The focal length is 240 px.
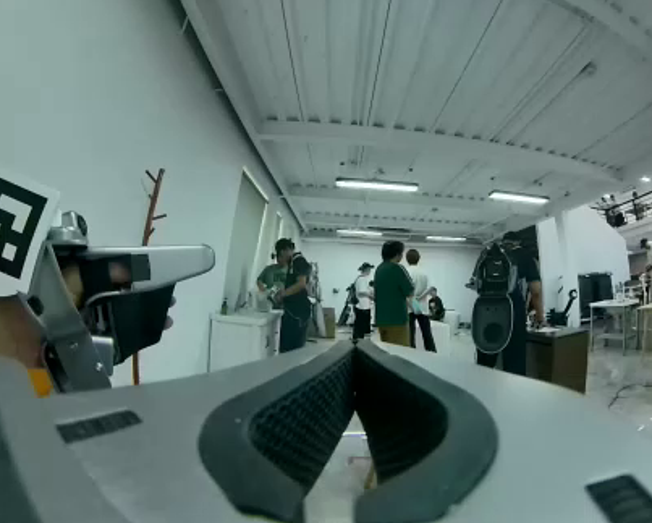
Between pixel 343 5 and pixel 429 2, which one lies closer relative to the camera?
pixel 429 2

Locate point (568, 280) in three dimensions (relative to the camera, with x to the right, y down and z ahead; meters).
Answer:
(4.862, 0.625, 3.622)

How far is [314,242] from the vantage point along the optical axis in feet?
17.916

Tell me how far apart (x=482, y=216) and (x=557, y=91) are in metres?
3.656

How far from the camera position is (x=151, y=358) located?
4.961ft

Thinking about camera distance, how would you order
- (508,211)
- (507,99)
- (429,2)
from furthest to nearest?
(508,211) → (507,99) → (429,2)

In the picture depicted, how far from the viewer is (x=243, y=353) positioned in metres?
2.297

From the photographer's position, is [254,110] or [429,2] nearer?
[429,2]

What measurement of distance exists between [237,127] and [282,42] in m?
1.187

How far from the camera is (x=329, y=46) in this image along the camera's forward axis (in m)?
1.449

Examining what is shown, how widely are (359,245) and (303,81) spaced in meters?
3.897

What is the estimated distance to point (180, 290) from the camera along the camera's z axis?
72.92 inches

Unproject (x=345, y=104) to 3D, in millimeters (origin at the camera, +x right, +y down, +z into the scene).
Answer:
(172, -1581, 2131)

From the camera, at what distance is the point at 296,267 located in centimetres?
293.6

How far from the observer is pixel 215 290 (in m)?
2.450

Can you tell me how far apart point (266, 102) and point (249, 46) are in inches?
28.25

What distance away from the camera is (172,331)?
1.762m

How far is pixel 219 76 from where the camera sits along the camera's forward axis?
5.352ft

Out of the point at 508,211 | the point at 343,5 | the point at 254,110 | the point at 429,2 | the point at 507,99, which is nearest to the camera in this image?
the point at 429,2

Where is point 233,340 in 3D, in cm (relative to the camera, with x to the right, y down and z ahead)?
(-88.4, 77.3, 230.7)

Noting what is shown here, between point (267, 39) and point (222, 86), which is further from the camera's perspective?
point (222, 86)

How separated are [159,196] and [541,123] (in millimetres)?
3687

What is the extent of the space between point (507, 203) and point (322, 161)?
3.835 metres
